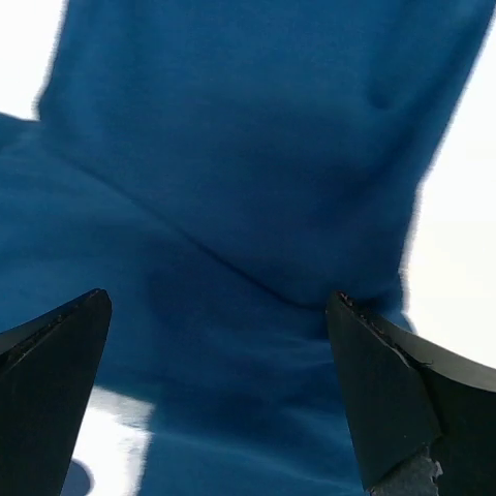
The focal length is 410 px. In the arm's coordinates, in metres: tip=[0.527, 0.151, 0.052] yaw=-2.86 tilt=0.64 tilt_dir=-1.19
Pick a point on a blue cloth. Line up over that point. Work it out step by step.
Blue cloth: pixel (224, 159)
Spot straight below the gripper: (222, 283)
Offset right in the picture ≈ 0.002 m
Offset up in the picture ≈ 0.049 m
Picture right, in the arm's axes = (cos(yaw), sin(yaw)) = (cos(-2.86), sin(-2.86)) = (-0.961, -0.278)
Picture up, in the arm's axes = (-sin(yaw), cos(yaw)) = (0.278, -0.961)
Move = offset right × picture right + offset up × picture up = 0.002 × (-0.961, -0.278) + 0.049 × (0.278, -0.961) = (0.012, -0.048) m
Goal = tip + move = (0.527, 0.151) + (0.012, -0.048) = (0.539, 0.103) m
Distance to move = √(0.012² + (-0.048)²) = 0.049 m
Lined up before the move (within 0.02 m)? 0.049 ≥ 0.02, so no
